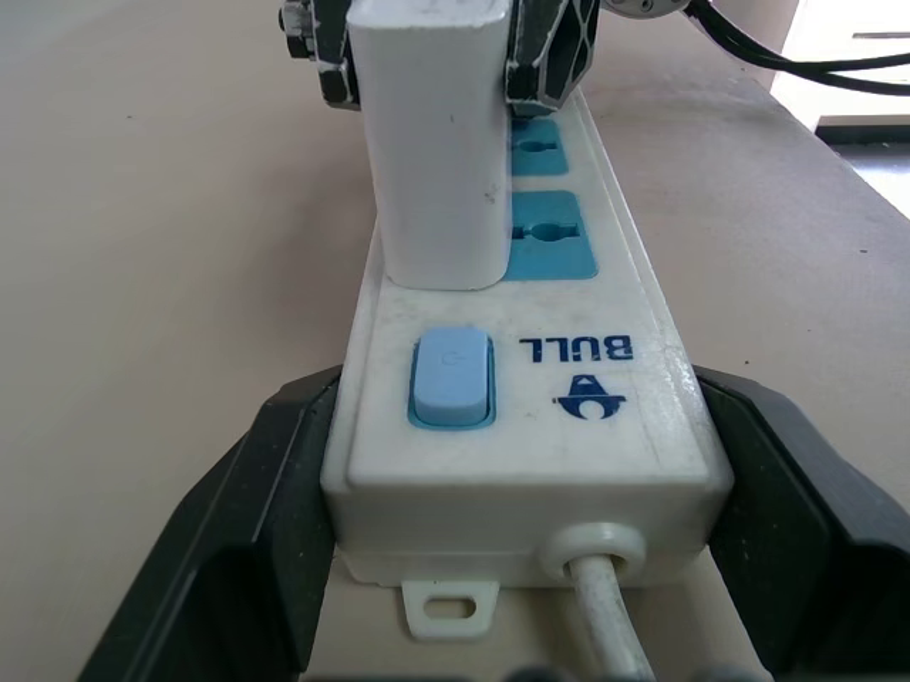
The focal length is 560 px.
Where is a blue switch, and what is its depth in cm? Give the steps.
Pixel: (452, 382)
Opposite edges: (413, 377), (491, 377)
Size in the image = 491 - 413 = 78 px
Real size ≈ 1.2 cm
Depth = focal length * real size / size in the image = 560 * 1.2 / 78 = 8.6 cm
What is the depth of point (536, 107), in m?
0.085
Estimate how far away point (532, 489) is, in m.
0.077
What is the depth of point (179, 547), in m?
0.061
